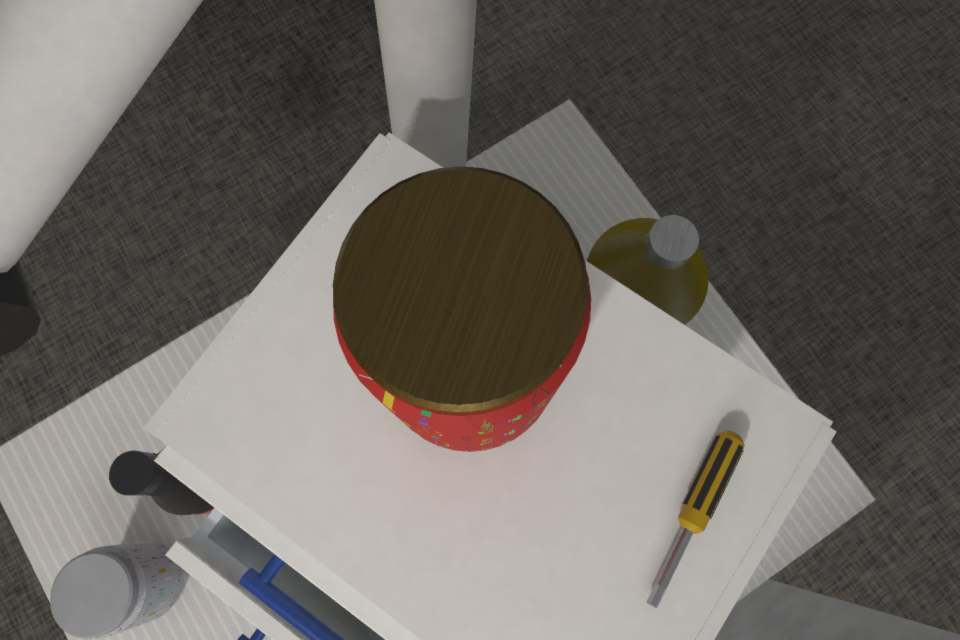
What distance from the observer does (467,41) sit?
42.5cm

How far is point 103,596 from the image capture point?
0.60m

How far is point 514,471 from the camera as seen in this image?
14.52 inches

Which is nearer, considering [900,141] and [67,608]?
[67,608]

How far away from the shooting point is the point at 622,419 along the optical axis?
0.37 metres

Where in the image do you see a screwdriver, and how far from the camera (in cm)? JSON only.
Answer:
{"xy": [701, 502], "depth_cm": 35.1}

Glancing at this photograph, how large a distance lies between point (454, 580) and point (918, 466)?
1302 mm

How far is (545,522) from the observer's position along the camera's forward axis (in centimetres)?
36.3

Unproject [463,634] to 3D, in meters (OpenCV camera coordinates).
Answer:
(-0.008, 0.150, 0.351)

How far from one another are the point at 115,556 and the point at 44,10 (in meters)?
0.48

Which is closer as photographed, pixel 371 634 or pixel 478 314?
pixel 478 314

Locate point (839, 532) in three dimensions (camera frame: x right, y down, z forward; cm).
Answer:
(65.0, 38.4, 133.0)

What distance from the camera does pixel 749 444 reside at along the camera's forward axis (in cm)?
37.1

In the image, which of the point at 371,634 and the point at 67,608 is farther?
the point at 67,608

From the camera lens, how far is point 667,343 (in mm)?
384

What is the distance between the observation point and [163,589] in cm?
65.4

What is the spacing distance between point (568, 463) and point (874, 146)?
4.709 feet

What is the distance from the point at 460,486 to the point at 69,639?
54.1 centimetres
